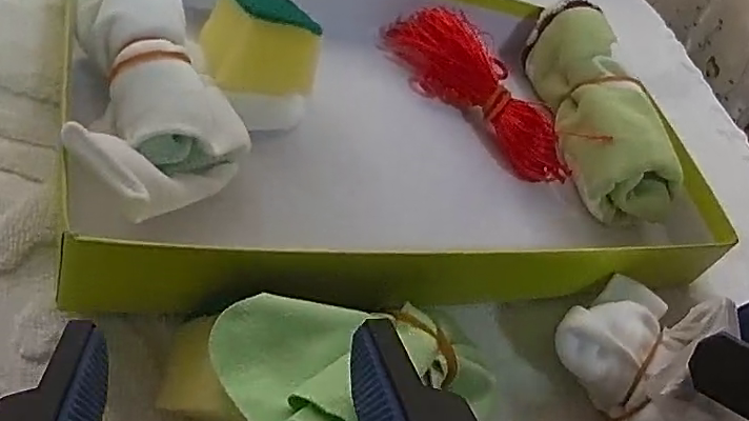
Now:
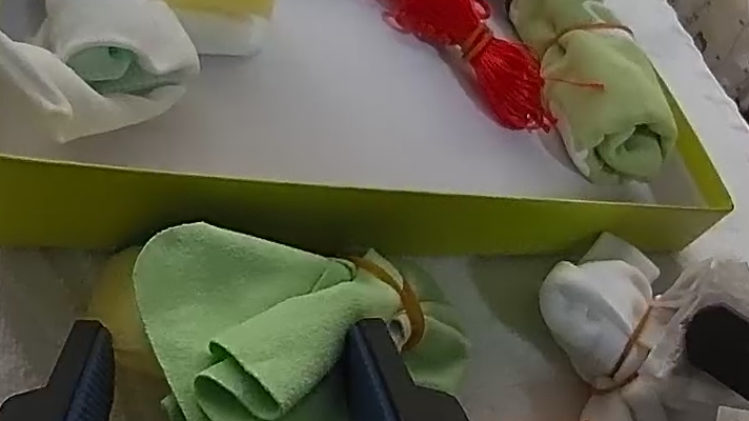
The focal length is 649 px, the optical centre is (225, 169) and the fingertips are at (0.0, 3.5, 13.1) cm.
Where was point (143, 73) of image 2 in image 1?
[203, 155]
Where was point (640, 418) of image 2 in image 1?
out of view
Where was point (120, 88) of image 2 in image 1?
[183, 169]
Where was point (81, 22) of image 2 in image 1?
[147, 112]
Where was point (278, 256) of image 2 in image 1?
[330, 316]
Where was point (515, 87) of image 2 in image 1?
[532, 145]
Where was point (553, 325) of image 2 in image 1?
[568, 363]
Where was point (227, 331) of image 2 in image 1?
[302, 384]
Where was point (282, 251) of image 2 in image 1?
[333, 311]
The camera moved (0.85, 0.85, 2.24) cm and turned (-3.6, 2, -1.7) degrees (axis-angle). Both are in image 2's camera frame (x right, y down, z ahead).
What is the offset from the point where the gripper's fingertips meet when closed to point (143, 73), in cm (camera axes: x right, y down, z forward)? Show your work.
Match in image 1: (203, 155)
Lens distortion: small
With the camera's turn undone = (203, 155) rotated by (3.6, -2, 1.7) degrees = (181, 113)
Parallax in y = 113 - 73 = 40 px
Pixels from centre = 113 - 169 = -56 px
Depth = (focal length * move down - pixels from centre * move ahead) / parallax = (649 * 0.85 - (-56) * 2.24) / 40 = (551.65 - (-125.44)) / 40 = 677.09 / 40 = 16.9 cm
Right of the camera = (x - centre x) * depth / focal length = (143 - 225) * 16.9 / 649 = -2.1 cm
Down from the camera = (y - centre y) * depth / focal length = (73 - 169) * 16.9 / 649 = -2.5 cm
From the fingertips = (right, down, depth) - fingertips = (-2.1, -2.5, 16.9) - (0.0, 3.5, 13.1) = (-2.1, -6.0, 3.8) cm
Would the fingertips close on that exact spot? no
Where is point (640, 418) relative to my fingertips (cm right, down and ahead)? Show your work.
Match in image 1: out of view, so can't triangulate
Depth by eye ~ 15.1 cm
Right of the camera ~ 12.1 cm
Down from the camera ~ 7.3 cm
From the fingertips = (right, down, depth) - fingertips = (12.1, 7.3, 15.1) - (0.0, 3.5, 13.1) = (12.1, 3.8, 2.0) cm
Would the fingertips close on that exact spot? no
